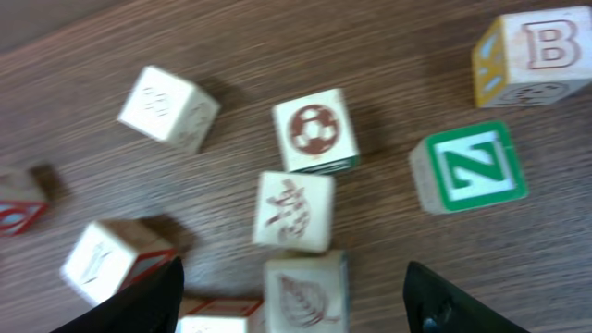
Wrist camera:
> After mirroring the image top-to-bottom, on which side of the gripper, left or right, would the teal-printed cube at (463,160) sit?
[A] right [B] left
[A]
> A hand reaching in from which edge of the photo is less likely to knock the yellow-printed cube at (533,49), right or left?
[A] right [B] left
[B]
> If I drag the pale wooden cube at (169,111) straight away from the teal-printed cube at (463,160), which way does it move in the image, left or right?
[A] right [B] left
[B]
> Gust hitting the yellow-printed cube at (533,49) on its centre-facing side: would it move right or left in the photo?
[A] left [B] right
[B]
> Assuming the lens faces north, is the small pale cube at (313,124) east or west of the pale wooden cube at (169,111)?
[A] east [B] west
[A]
